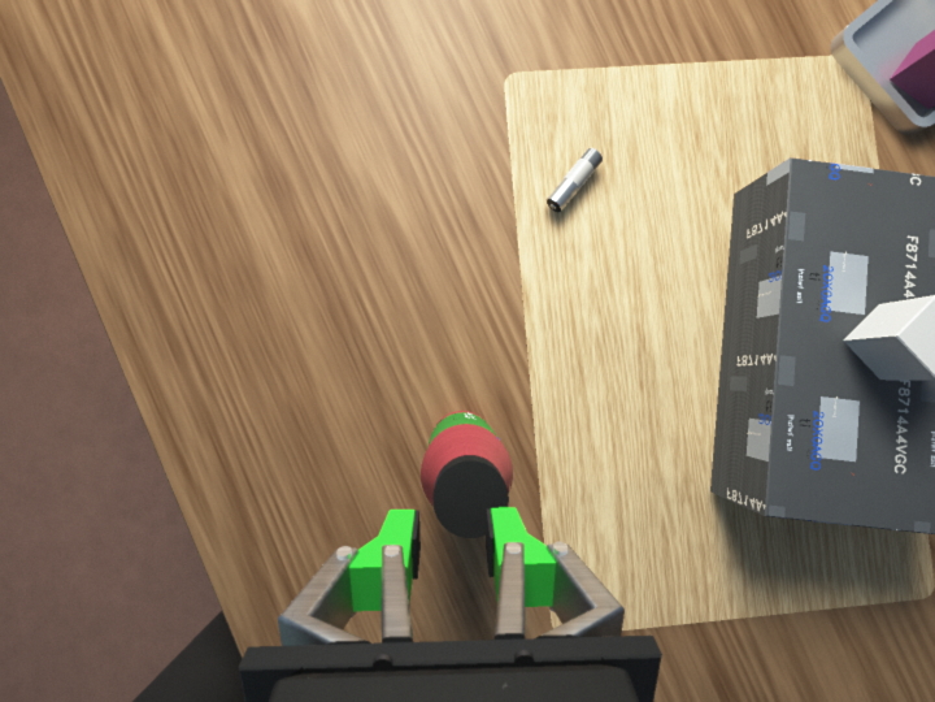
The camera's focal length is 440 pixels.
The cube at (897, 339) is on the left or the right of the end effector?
right
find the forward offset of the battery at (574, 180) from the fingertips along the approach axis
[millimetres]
197 millimetres
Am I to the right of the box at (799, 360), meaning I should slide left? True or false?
false
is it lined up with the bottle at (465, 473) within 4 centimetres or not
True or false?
true
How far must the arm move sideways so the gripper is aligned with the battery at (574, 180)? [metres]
0.090 metres to the right
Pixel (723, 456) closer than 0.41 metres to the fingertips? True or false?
true
